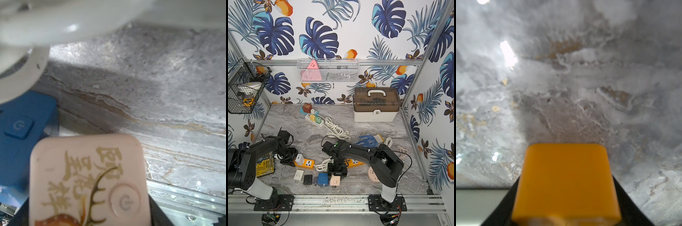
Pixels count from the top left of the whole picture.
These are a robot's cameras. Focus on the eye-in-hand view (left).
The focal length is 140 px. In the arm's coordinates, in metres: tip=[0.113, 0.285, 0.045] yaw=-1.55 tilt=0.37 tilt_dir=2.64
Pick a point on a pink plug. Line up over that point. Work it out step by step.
Pink plug: pixel (87, 185)
Where the gripper would land: (102, 138)
Offset right in the image ≈ 0.000 m
Offset up in the image ≈ 0.036 m (measured parallel to the ground, though from here the point appears below the landing spot)
Image right, in the arm's axes = (cos(yaw), sin(yaw)) = (cos(-1.55), sin(-1.55)) = (0.021, -1.000)
Image up, in the arm's axes = (-sin(yaw), cos(yaw)) = (1.000, 0.021)
Move = offset right · image right + offset up · image up = 0.000 · (0.021, -1.000) + 0.036 · (1.000, 0.021) = (0.036, 0.001) m
Target = tip + move = (0.113, 0.285) + (0.036, 0.001) = (0.149, 0.286) m
Distance to move = √(0.036² + 0.001²) = 0.036 m
Already lined up (within 0.02 m)? 0.036 ≥ 0.02, so no
